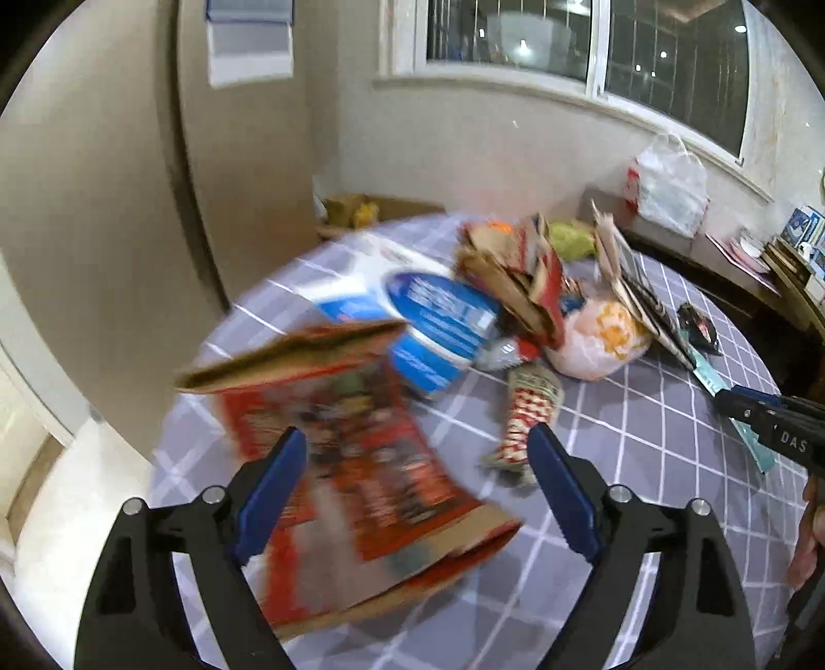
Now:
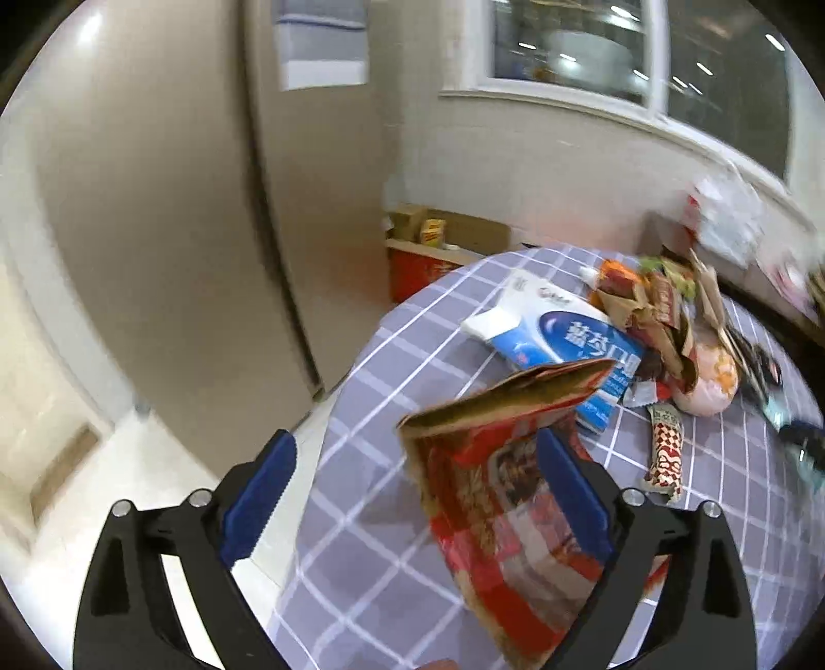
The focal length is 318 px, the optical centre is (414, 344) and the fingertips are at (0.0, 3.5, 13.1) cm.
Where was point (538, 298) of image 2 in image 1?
[383, 260]
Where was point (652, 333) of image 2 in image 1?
[489, 281]
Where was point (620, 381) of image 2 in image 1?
[471, 340]
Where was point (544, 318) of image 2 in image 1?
[388, 280]
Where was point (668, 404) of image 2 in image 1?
[541, 366]
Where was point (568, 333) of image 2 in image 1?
[411, 293]
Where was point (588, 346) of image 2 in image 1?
[433, 304]
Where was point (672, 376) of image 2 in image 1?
[528, 330]
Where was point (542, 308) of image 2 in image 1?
[384, 270]
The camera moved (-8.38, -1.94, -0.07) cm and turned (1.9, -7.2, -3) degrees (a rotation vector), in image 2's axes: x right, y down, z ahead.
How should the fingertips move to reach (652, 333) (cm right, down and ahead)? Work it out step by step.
Same point in image 1: (489, 281)
Lens distortion: too large to triangulate
Estimated depth: about 15.1 cm
Right of the camera: about 14.2 cm
Down from the camera: about -0.7 cm
From the fingertips = (right, down, depth) - fingertips = (14.2, -0.7, 15.1) - (0.0, 3.5, 13.1) = (14.2, -4.2, 2.0) cm
Between the fingers? no
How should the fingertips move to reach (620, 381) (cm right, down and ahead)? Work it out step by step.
Same point in image 1: (471, 340)
Lens distortion: too large to triangulate
Estimated depth: about 17.5 cm
Right of the camera: about 13.4 cm
Down from the camera: about 2.4 cm
From the fingertips = (right, down, depth) - fingertips = (13.4, 2.4, 17.5) - (0.0, 3.5, 13.1) = (13.4, -1.1, 4.4) cm
Between the fingers? no
